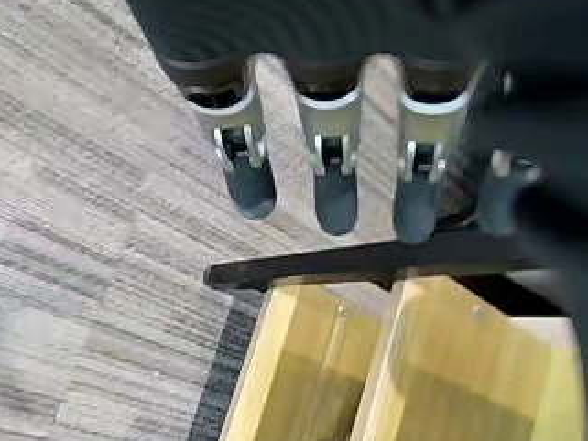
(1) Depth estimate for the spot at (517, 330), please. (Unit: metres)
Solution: 0.457 m
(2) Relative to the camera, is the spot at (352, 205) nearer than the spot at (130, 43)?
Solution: Yes
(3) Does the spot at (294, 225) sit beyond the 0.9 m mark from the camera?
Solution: No
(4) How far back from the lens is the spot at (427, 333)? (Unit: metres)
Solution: 0.407 m
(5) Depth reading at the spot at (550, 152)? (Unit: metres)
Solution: 0.061 m
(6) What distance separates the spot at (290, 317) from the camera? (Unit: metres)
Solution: 0.555 m
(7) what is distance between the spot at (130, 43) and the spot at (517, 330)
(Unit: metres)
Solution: 0.452 m
